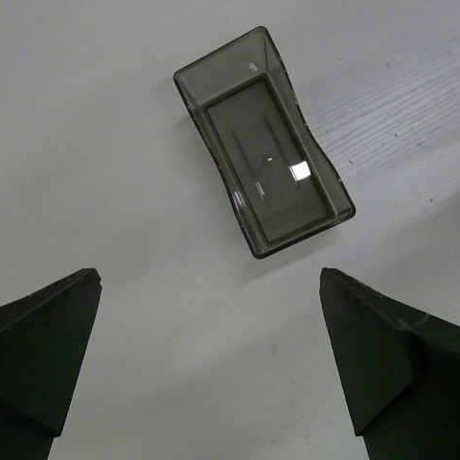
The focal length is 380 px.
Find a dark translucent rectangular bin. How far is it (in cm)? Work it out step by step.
Location: (287, 192)
Endpoints: (215, 50), (307, 237)
Size in pixels = sqrt((307 - 215)^2 + (237 - 50)^2) = 208 px
Actual size ≈ 16.9 cm
Depth = focal length * actual size / size in pixels = 380 * 16.9 / 208 = 30.9 cm
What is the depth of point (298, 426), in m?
0.33
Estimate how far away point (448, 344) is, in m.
0.07
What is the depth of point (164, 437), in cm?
34.7
